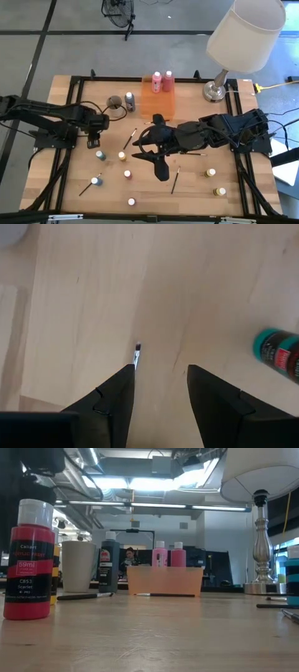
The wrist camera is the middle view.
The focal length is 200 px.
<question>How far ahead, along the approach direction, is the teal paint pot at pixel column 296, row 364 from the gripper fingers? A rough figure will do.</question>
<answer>That'd be 2 centimeters.</answer>
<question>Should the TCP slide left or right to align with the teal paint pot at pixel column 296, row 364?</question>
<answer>Right, I think.</answer>
